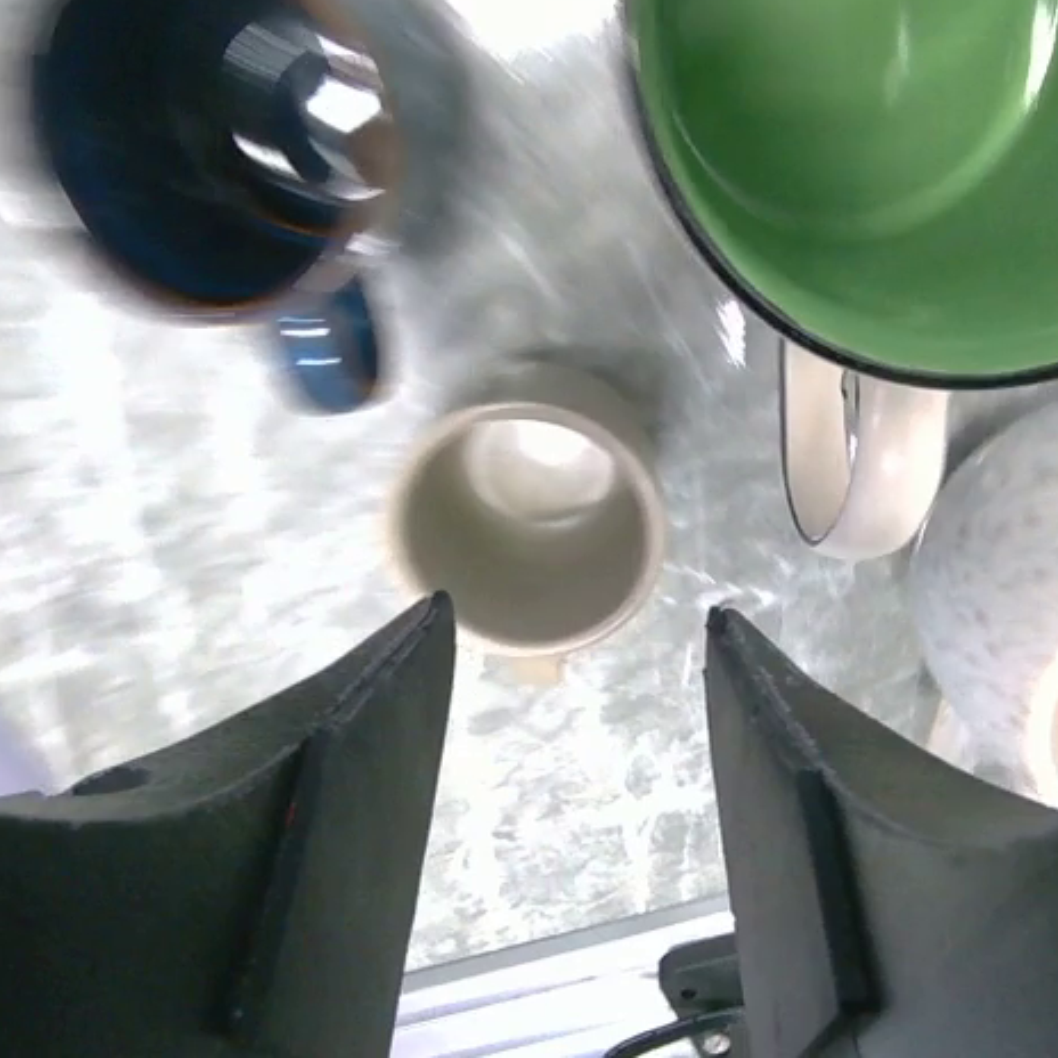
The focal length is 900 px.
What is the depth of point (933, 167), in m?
0.212
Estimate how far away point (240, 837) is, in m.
0.066
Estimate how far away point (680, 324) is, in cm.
23.8
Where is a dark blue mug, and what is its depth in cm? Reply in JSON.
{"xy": [220, 135], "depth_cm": 19.5}
